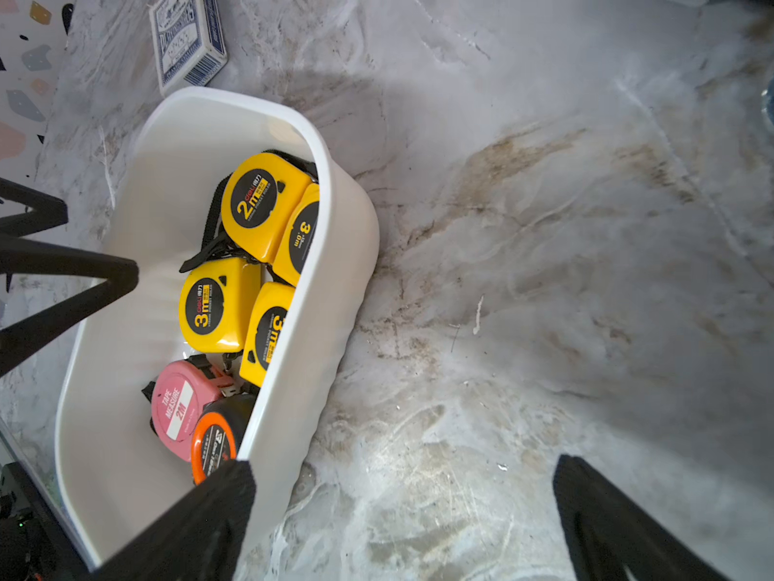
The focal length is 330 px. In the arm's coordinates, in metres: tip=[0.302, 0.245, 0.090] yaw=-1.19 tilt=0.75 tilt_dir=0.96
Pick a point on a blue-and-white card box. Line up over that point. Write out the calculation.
Blue-and-white card box: pixel (188, 42)
Going straight down, the gripper lands at: (474, 419)
Offset right in the picture ≈ -0.225 m
Offset up in the picture ≈ 0.261 m
Picture right, in the arm's axes = (cos(yaw), sin(yaw)) = (cos(-1.19), sin(-1.19)) = (0.372, -0.928)
Picture up, in the arm's axes = (-sin(yaw), cos(yaw)) = (0.928, 0.372)
Move = offset right × picture right + offset up × picture up = -0.225 × (0.372, -0.928) + 0.261 × (0.928, 0.372) = (0.159, 0.306) m
Target = tip + move = (0.302, 0.245) + (0.159, 0.306) = (0.461, 0.551) m
Distance to move = √(0.159² + 0.306²) = 0.345 m
Already lined up (within 0.02 m)? 0.345 ≥ 0.02, so no
